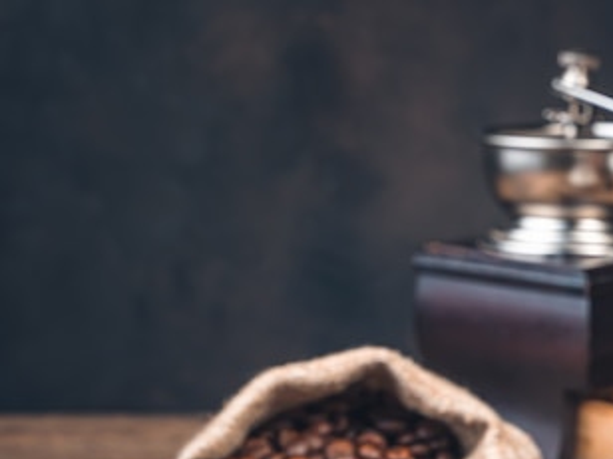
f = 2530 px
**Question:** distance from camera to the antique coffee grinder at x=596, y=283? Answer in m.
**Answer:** 0.876

